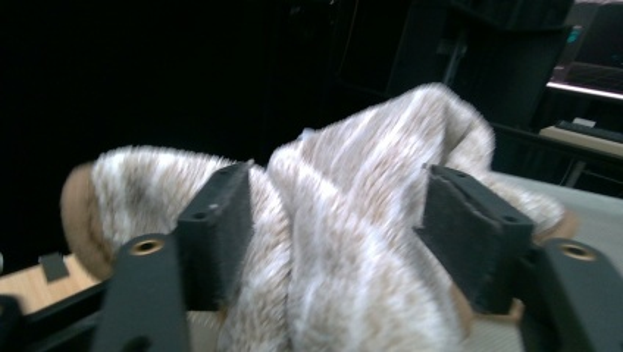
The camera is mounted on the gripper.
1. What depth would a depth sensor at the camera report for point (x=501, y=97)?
Approximately 1.51 metres.
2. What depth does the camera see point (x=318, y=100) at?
1.50 metres from the camera.
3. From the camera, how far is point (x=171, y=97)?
Somewhere near 1.08 metres.
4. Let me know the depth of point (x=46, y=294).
Depth: 0.34 metres.
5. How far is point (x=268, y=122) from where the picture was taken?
Approximately 1.44 metres.
